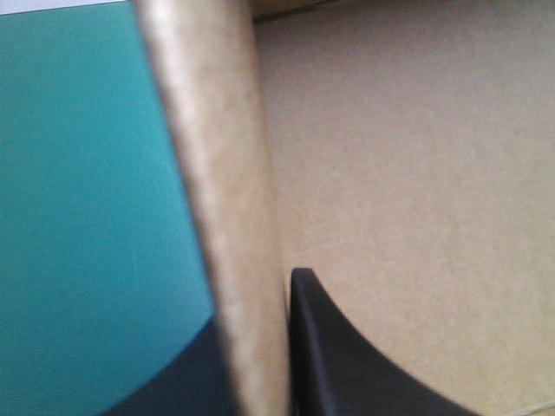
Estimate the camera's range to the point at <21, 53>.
From where the picture was taken, the point at <21, 53> is about 471 millimetres away.
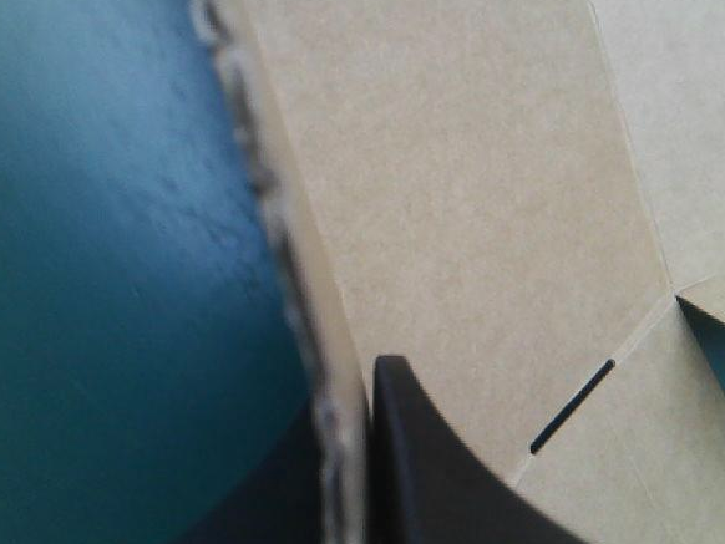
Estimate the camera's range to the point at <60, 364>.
From where the picture was taken, the point at <60, 364> is about 240 millimetres away.
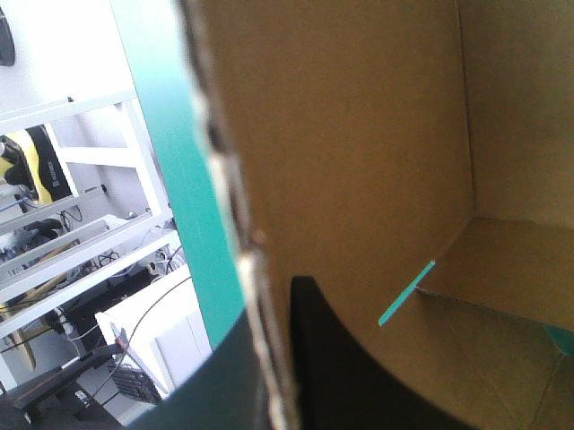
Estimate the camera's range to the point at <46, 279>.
From where the picture was taken, the point at <46, 279> is about 1810 millimetres away.
